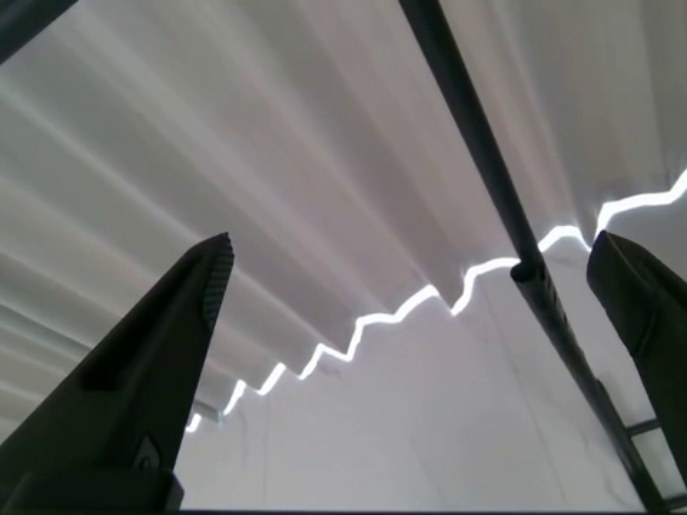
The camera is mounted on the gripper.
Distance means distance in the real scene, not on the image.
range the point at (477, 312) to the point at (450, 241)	0.2 m.
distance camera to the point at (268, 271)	1.2 m.
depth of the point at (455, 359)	1.2 m.
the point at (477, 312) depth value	1.3 m.
